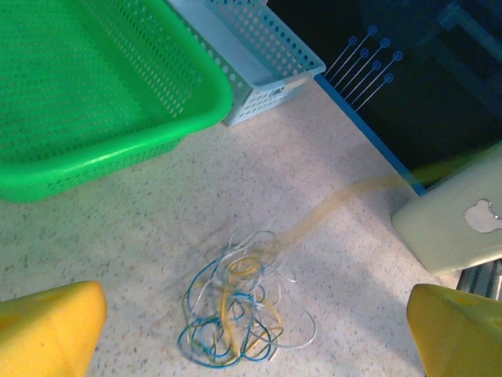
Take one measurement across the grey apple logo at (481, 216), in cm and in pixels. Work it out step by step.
True size ~ 4.0 cm
Endpoints: (473, 205), (491, 231)
Size in the image = sqrt((491 - 473)**2 + (231 - 205)**2) = 32 px
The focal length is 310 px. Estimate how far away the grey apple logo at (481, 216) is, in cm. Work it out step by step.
Depth = focal length * true size / size in the image = 310 * 4.0 / 32 = 38.8 cm
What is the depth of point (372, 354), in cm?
34.8
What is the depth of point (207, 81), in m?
0.33
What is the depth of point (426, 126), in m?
0.60
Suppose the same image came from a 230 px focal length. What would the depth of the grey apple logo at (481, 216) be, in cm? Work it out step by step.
Depth = focal length * true size / size in the image = 230 * 4.0 / 32 = 28.8 cm
